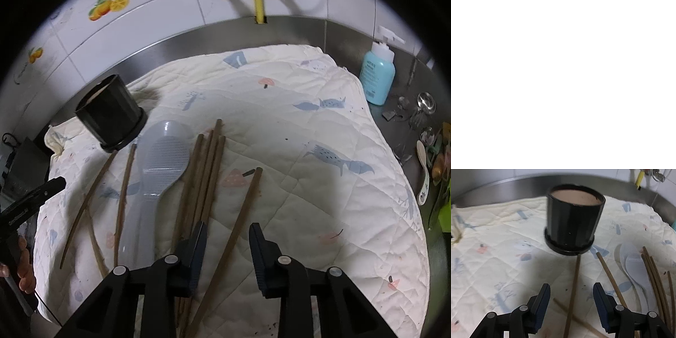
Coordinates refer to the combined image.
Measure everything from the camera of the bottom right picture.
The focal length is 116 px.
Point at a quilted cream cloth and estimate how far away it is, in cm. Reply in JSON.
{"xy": [495, 260], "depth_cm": 19.6}
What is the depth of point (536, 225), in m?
0.27
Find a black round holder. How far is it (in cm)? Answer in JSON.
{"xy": [574, 220], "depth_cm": 17.2}
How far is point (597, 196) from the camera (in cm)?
20.3
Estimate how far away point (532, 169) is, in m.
0.23
